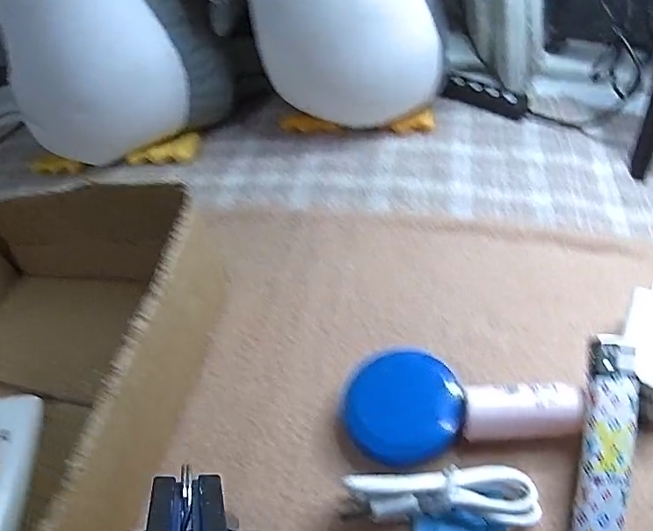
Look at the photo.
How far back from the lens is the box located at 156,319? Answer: 7.9 inches
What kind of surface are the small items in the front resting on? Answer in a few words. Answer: A plain tan cloth-like surface
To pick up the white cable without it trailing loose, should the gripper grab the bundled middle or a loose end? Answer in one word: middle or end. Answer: middle
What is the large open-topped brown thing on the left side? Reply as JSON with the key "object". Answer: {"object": "cardboard box"}
